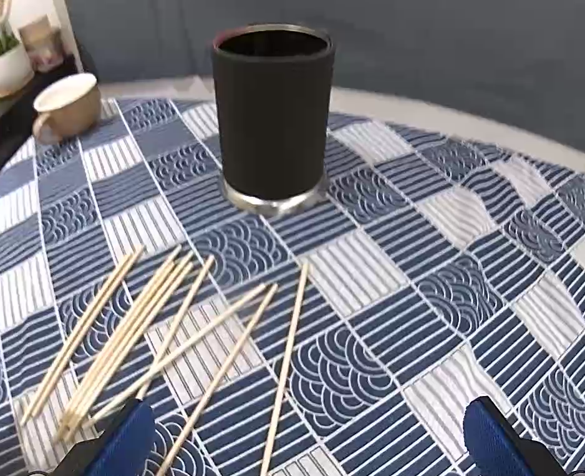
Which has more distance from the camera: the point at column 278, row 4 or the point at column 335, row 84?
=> The point at column 335, row 84
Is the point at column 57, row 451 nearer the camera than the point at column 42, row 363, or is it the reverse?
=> The point at column 57, row 451
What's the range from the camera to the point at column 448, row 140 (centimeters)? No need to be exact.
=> About 49 cm
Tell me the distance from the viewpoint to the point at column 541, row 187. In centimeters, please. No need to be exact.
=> About 43 cm
